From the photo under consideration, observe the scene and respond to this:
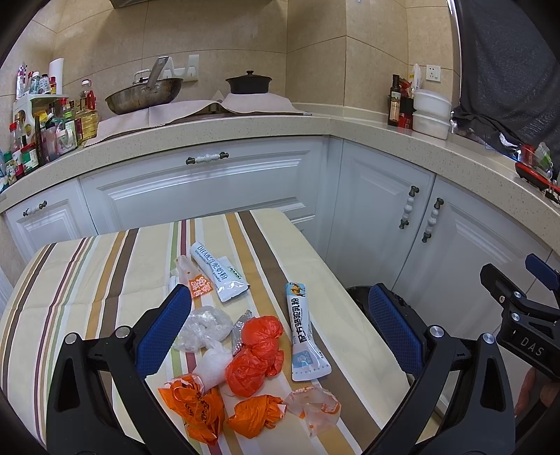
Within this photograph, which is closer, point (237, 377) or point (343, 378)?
point (237, 377)

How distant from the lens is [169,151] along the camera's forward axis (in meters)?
0.489

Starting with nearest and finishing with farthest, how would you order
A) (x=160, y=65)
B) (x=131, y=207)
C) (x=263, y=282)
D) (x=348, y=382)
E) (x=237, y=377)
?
1. (x=237, y=377)
2. (x=348, y=382)
3. (x=263, y=282)
4. (x=160, y=65)
5. (x=131, y=207)

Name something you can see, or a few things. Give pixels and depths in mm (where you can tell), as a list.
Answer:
- long blue-and-white sachet (302, 333): 226 mm
- striped tablecloth (87, 272)
- clear wrapper (313, 408)
- black pot (248, 82): 699 mm
- wok (144, 96): 501 mm

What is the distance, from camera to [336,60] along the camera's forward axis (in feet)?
2.182

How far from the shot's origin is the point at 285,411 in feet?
0.478

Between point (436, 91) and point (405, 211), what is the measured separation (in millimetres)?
769

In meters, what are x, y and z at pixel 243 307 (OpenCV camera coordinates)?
(-0.053, 0.115, 0.289)

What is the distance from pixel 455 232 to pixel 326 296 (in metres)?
0.350

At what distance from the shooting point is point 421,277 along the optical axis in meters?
0.487

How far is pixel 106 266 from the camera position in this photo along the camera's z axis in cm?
32.9

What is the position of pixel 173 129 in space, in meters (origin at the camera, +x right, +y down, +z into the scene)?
(-0.268, -0.241, 0.452)

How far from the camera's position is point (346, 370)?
20.5cm

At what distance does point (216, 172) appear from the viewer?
23.14 inches

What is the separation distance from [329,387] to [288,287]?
14.2cm

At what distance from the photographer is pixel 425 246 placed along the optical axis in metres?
0.464

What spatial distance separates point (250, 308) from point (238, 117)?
470mm

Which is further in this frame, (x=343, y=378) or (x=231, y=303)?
(x=231, y=303)
